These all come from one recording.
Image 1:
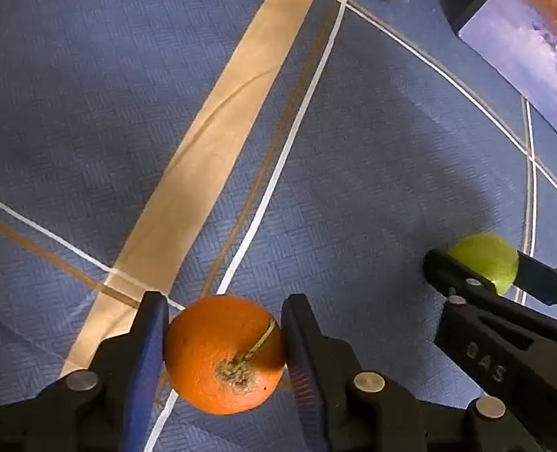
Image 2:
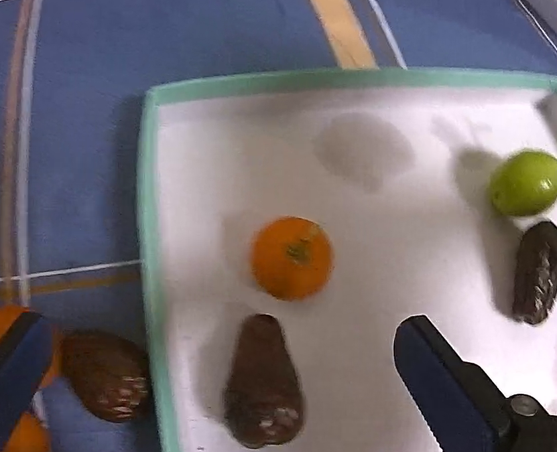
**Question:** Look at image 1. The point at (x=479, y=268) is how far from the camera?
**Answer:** 19.5 cm

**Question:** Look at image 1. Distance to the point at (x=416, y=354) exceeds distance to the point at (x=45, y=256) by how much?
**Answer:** 6.1 cm

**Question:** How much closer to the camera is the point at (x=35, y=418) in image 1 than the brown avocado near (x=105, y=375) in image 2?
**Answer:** 7.9 cm

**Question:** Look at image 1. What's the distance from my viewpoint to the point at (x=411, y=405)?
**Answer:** 7.2 cm

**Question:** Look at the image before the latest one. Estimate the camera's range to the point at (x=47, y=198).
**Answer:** 14.6 cm

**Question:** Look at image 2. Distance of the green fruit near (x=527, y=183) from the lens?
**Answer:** 19.0 cm

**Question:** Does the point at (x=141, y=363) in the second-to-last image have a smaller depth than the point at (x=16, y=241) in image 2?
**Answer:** yes

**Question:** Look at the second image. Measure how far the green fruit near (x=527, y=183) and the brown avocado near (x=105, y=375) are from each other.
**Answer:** 21.8 cm

